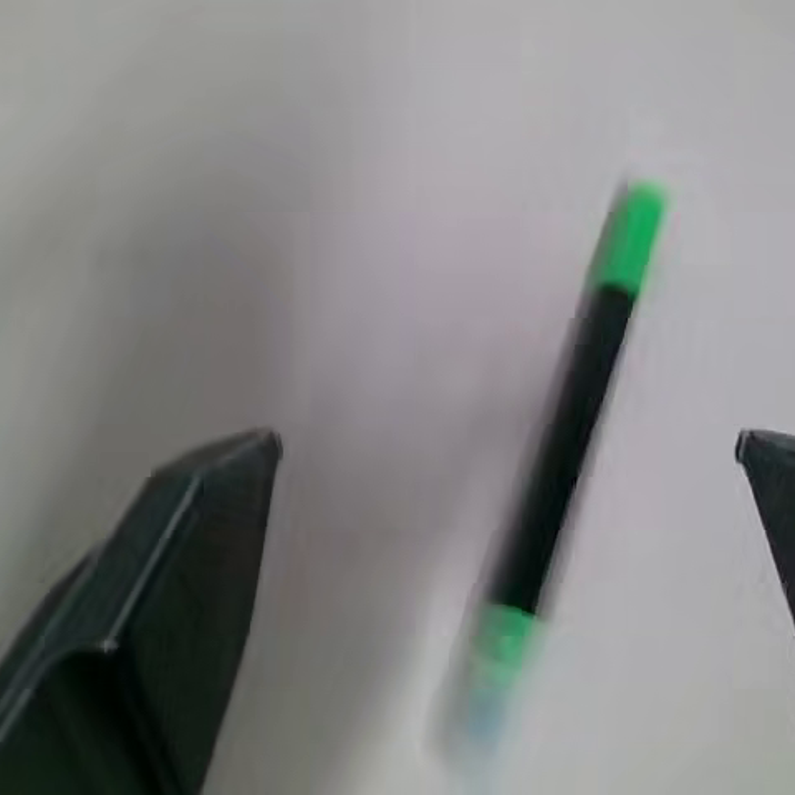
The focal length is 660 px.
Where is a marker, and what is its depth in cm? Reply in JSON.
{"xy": [505, 628], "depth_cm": 14.0}
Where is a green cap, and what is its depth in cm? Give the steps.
Pixel: (626, 239)
Endpoints: (604, 229), (653, 245)
Apparent size = √((653 - 604)² + (245 - 229)²) = 52 px
Actual size ≈ 1.5 cm
Distance from the camera = focal length · actual size / apparent size = 660 · 1.5 / 52 = 19.0 cm
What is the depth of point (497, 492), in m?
0.15
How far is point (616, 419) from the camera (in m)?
0.16
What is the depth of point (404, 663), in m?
0.13
